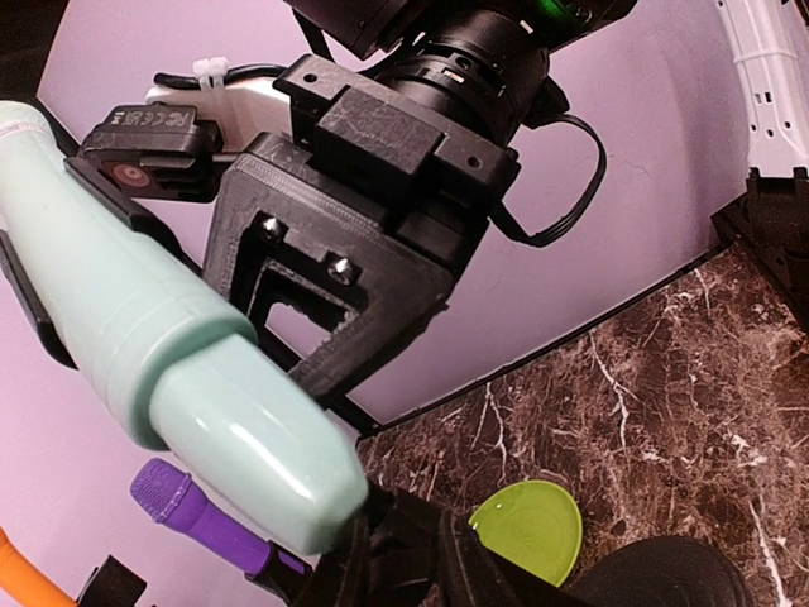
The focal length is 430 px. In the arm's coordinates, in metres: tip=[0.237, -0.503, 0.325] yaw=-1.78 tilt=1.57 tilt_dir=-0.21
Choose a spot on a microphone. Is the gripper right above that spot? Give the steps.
Microphone: at (167, 353)
Going straight down, the gripper lands at: (403, 534)
Offset right in the picture ~ 0.011 m, after correcting for the viewing angle (in raw pixels, the point is left of the landing spot)
Offset up in the picture ~ -0.010 m, after correcting for the viewing angle (in raw pixels, the point is above the landing spot)
Picture right, in the arm's axes = (cos(yaw), sin(yaw)) = (cos(-1.78), sin(-1.78)) = (-0.208, -0.978)
Picture up, in the arm's axes = (-sin(yaw), cos(yaw)) = (0.978, -0.208)
Move = offset right * picture right + offset up * picture up = 0.011 * (-0.208, -0.978) + (-0.010) * (0.978, -0.208) = (-0.012, -0.009) m
Goal = tip + move = (0.237, -0.503) + (-0.012, -0.009) = (0.225, -0.512) m
Distance to move = sqrt((-0.012)**2 + (-0.009)**2) = 0.015 m
Lined up (within 0.02 m)? 0.015 < 0.02, so yes
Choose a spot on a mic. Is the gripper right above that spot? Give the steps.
Mic: at (175, 502)
Going straight down, the gripper lands at: (403, 534)
Offset right in the picture ~ -0.222 m
Offset up in the picture ~ 0.121 m
Picture right, in the arm's axes = (cos(yaw), sin(yaw)) = (cos(-1.78), sin(-1.78)) = (-0.208, -0.978)
Picture up, in the arm's axes = (-sin(yaw), cos(yaw)) = (0.978, -0.208)
Move = offset right * picture right + offset up * picture up = -0.222 * (-0.208, -0.978) + 0.121 * (0.978, -0.208) = (0.165, 0.192) m
Goal = tip + move = (0.237, -0.503) + (0.165, 0.192) = (0.402, -0.311) m
Distance to move = sqrt(0.165**2 + 0.192**2) = 0.253 m
Lined up (within 0.02 m)? 0.253 >= 0.02, so no
